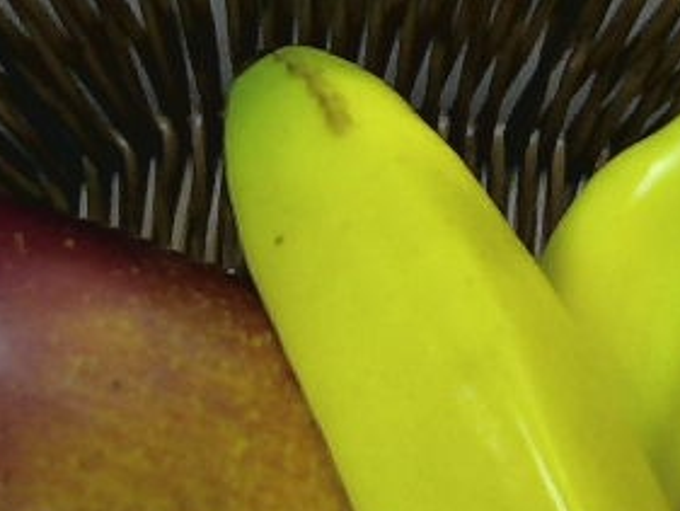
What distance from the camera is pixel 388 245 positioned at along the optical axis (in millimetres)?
157

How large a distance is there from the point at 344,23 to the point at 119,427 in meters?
0.078

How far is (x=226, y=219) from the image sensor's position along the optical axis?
0.210 m

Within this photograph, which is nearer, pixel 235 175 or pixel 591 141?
pixel 235 175

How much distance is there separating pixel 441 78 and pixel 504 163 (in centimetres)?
2.3

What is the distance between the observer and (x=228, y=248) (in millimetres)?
211

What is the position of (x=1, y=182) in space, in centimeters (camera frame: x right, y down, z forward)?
(-6.0, -1.3, 20.2)

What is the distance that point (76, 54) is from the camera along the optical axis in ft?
0.615

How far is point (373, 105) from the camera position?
0.558 feet

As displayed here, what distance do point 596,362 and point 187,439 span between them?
0.198ft

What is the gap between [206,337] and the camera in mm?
166

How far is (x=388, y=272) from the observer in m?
0.156

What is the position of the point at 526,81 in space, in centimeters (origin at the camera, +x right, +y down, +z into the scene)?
(3.4, -3.2, 20.0)

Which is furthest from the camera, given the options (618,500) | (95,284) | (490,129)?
(490,129)

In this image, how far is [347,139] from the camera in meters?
0.166

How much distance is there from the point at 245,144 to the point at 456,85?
0.157 feet

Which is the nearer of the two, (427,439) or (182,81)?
(427,439)

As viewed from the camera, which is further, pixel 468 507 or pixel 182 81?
pixel 182 81

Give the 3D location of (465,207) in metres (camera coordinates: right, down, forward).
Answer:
(0.018, -0.007, 0.162)

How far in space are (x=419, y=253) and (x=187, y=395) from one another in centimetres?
3.9

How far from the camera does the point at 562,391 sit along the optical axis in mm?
148

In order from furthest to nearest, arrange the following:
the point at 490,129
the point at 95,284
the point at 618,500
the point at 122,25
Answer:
the point at 490,129
the point at 122,25
the point at 95,284
the point at 618,500

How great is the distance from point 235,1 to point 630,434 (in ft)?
0.308
